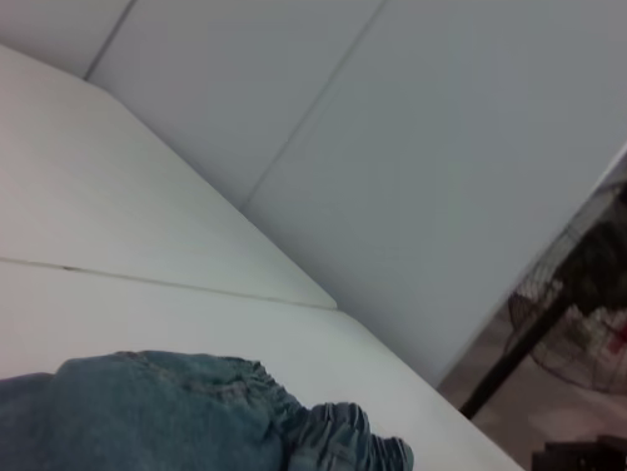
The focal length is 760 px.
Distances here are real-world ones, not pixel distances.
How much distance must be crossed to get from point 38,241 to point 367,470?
320 mm

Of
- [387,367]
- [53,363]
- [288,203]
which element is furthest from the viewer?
[288,203]

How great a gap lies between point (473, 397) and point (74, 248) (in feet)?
3.33

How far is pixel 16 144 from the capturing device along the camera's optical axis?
751mm

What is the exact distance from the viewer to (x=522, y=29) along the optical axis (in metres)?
0.98

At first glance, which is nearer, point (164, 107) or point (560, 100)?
point (560, 100)

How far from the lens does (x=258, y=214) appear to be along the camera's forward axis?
111.4 cm

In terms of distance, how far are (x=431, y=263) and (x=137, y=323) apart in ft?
1.69

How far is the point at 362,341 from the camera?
2.948 feet

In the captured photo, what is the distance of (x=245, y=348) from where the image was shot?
0.66 metres

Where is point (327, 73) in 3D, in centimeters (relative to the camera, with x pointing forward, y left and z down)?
(108.9, -2.0, -23.2)

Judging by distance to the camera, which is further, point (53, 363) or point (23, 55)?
point (23, 55)

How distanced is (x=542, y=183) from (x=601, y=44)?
0.18 meters

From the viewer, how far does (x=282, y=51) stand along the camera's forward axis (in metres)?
1.12

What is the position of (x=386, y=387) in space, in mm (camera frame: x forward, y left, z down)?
(801, -75, 158)

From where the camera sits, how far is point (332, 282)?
1.05 metres

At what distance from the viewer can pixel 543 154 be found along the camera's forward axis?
0.95 metres
